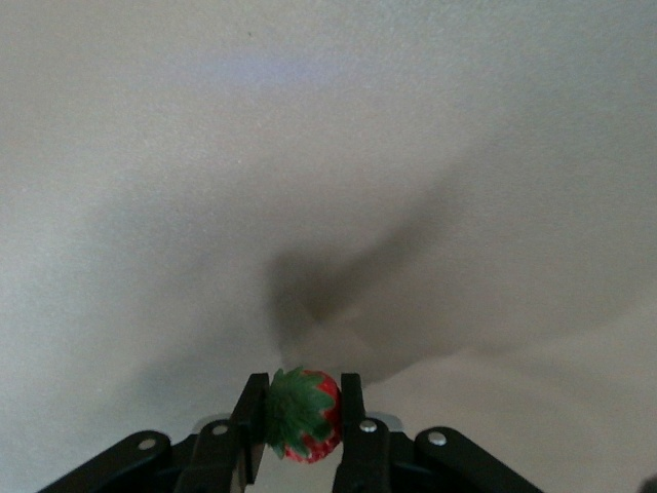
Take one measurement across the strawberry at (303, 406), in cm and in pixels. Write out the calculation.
Physical span ≈ 3.0 cm
Edges: (301, 461), (305, 370)
Apparent span = √((305 − 301)² + (461 − 370)²) = 91 px
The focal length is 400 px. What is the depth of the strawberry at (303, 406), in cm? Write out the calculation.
Distance = focal length × physical span / apparent span = 400 × 3.0 / 91 = 13.2 cm
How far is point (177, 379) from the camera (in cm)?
17.7
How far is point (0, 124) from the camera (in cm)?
14.0
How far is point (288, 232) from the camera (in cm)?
14.8
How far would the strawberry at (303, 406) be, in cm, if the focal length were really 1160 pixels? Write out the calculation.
Distance = focal length × physical span / apparent span = 1160 × 3.0 / 91 = 38.2 cm
